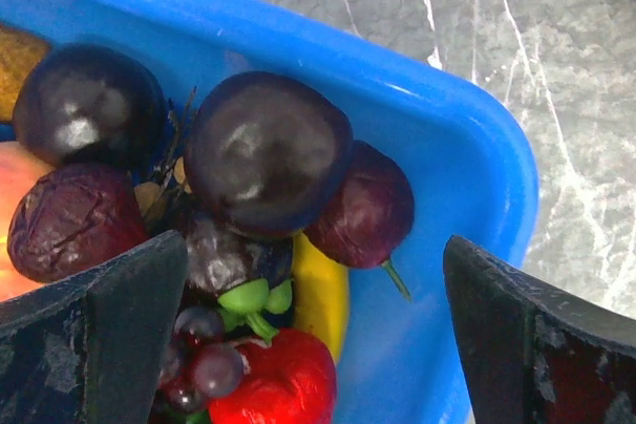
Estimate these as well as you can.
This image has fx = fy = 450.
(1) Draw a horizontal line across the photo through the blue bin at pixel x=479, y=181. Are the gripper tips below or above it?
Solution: Below
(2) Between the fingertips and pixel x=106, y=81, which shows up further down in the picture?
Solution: The fingertips
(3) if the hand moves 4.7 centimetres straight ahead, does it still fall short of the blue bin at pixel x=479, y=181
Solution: Nope
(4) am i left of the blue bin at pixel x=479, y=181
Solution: Yep
